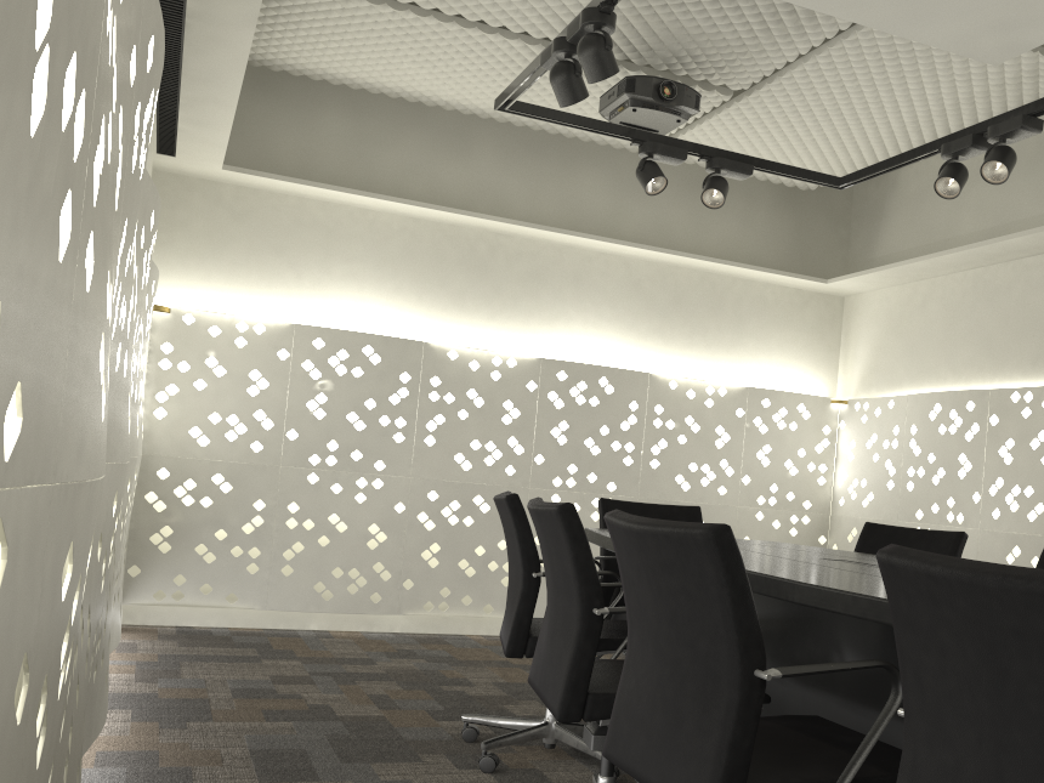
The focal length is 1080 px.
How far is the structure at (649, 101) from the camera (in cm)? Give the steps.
Endpoints: (606, 92), (698, 112)
Real size ≈ 37.7 cm
Apparent size = √((698 − 606)² + (112 − 92)²) = 94 px
Depth = focal length × real size ÷ apparent size = 1080 × 37.7 ÷ 94 = 433.1 cm
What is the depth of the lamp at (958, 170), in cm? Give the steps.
Endpoints: (980, 133), (940, 196)
Real size ≈ 25.3 cm
Apparent size = √((980 − 940)² + (196 − 133)²) = 75 px
Depth = focal length × real size ÷ apparent size = 1080 × 25.3 ÷ 75 = 364.3 cm
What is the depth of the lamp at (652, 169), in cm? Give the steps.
Endpoints: (654, 142), (654, 195)
Real size ≈ 19.5 cm
Apparent size = 195 − 142 = 53 px
Depth = focal length × real size ÷ apparent size = 1080 × 19.5 ÷ 53 = 397.4 cm
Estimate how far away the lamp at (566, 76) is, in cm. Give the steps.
Endpoints: (555, 38), (574, 104)
Real size ≈ 20.2 cm
Apparent size = √((574 − 555)² + (104 − 38)²) = 69 px
Depth = focal length × real size ÷ apparent size = 1080 × 20.2 ÷ 69 = 316.2 cm
